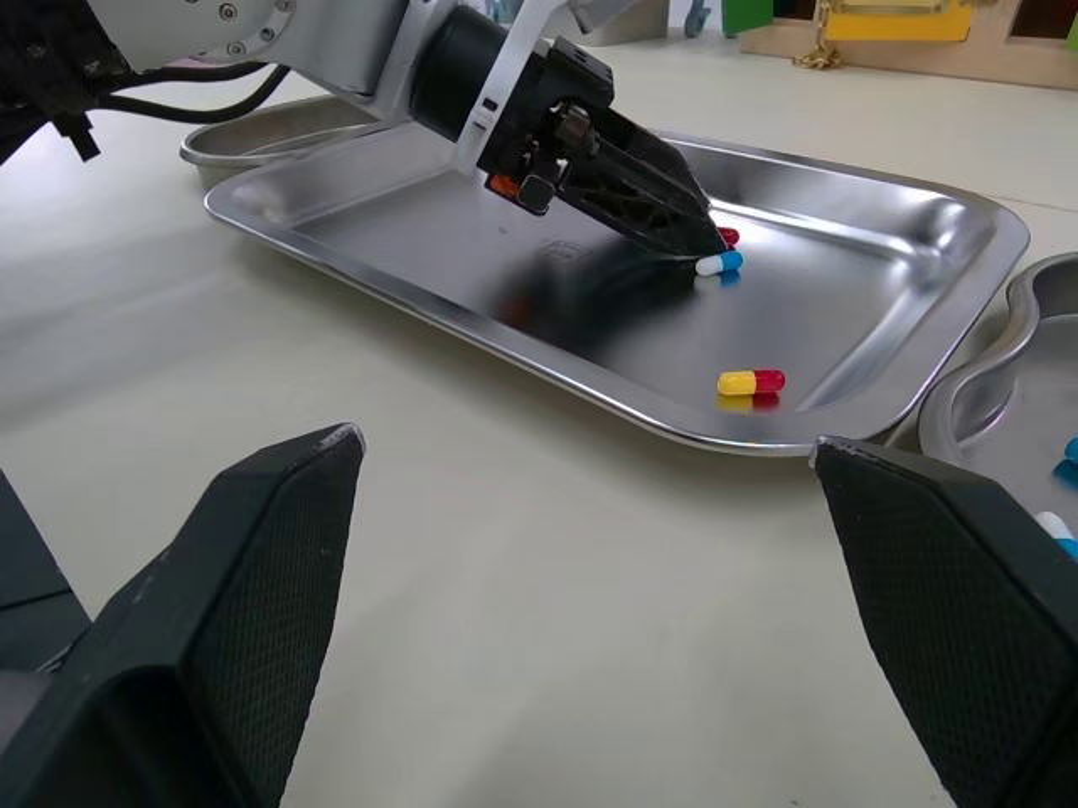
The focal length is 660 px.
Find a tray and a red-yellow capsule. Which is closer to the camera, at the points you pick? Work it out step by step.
Tray: pixel (869, 273), depth ≈ 26.6 cm
Red-yellow capsule: pixel (735, 382), depth ≈ 20.1 cm
Depths: 20.1 < 26.6
Answer: red-yellow capsule
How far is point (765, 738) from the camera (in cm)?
11.7
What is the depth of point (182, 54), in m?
0.224
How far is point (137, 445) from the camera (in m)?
0.201
